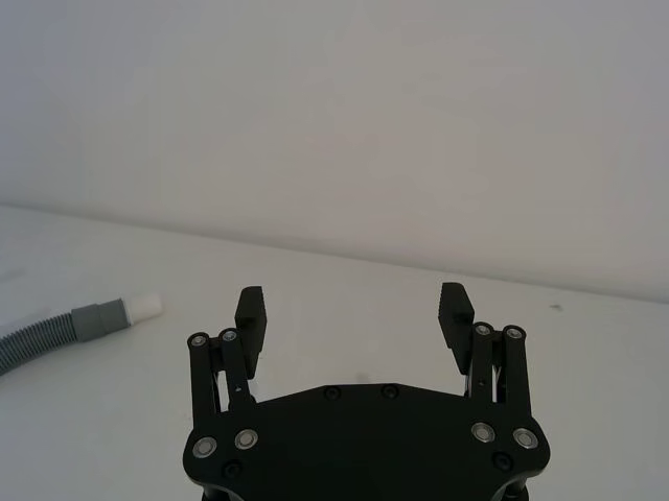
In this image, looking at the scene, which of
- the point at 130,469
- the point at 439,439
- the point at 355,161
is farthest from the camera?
the point at 355,161

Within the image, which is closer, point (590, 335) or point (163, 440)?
point (163, 440)

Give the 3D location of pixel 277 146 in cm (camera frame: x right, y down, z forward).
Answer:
(-6.1, -10.7, 42.2)

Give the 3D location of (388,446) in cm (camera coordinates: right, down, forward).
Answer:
(1.3, 4.9, 10.1)

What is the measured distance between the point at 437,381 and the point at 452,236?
6.69 inches

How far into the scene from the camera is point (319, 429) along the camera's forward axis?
0.106m

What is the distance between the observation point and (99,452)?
25.9 cm

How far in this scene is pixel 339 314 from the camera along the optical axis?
38.3 cm

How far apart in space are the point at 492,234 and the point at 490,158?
0.082 metres

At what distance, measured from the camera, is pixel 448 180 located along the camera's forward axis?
393mm

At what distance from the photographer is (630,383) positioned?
0.299 meters

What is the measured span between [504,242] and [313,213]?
0.202 metres

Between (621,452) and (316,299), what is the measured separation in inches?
10.27

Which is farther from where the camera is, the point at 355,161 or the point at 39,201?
the point at 39,201

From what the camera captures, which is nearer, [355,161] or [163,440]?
[163,440]

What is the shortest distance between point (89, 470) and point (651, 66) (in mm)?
485

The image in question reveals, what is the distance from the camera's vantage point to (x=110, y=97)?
463 mm

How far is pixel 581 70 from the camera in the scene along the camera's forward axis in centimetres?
32.4

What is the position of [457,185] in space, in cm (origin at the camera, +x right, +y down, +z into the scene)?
(11.6, -6.3, 39.4)

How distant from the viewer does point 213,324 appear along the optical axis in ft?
1.221

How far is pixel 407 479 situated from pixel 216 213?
17.59 inches

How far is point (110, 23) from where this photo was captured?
41.3 cm

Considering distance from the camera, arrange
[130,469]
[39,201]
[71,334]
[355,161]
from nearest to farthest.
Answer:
[130,469] < [71,334] < [355,161] < [39,201]
